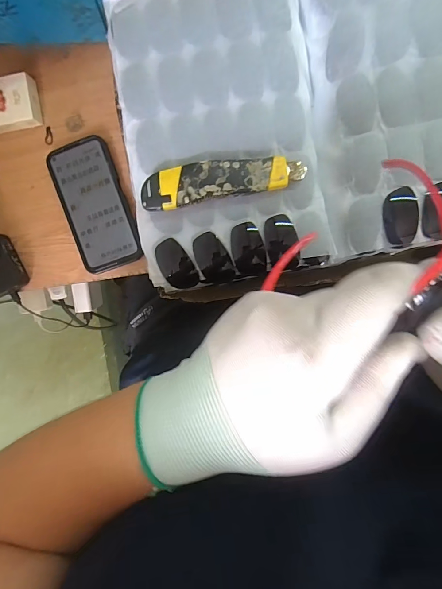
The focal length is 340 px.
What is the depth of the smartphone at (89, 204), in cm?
43.9
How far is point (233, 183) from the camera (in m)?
0.323
